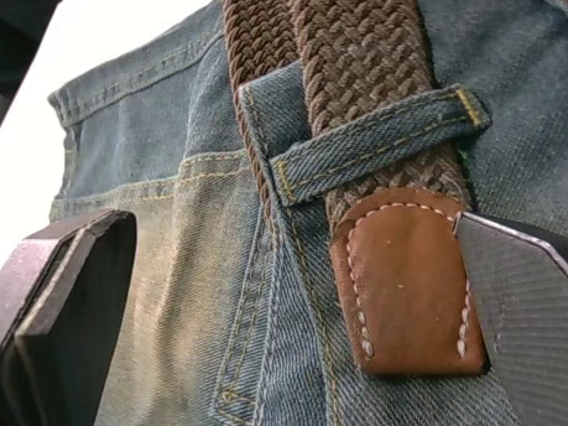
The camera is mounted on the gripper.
(1) How far off is the surface at 526,308 from whoever took this picture?
Solution: 0.082m, roughly.
(2) Report the point-to-point distance between the surface at 526,308 and the surface at 415,227.
Solution: Roughly 0.035m in a straight line.
(3) Depth reading at the surface at 550,245?
Solution: The surface at 550,245 sits about 0.079m away.
(4) Estimate how far from the lens the surface at 415,227 is.
Solution: The camera is 0.113m from the surface at 415,227.
(5) How far away does the surface at 412,118 sit from the point where this was shot?
Solution: Maybe 0.109m.
(6) How far from the camera would you say the surface at 124,159 is?
Solution: About 0.241m.
(7) What margin of depth does the surface at 387,377 have over the surface at 34,302?
Solution: The surface at 387,377 is 0.049m farther back.
